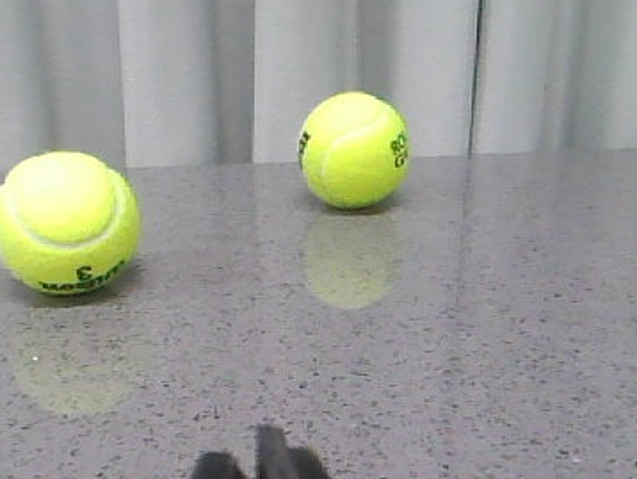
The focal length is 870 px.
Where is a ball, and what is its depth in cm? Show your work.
Pixel: (63, 211)
Endpoints: (64, 152), (64, 294)
Apparent size = 294 - 152 = 142 px
Real size: about 6.2 cm
Depth = focal length * real size / apparent size = 870 * 6.2 / 142 = 38.0 cm
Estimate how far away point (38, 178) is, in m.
0.367
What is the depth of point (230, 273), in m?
0.420
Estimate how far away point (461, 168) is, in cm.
58.7
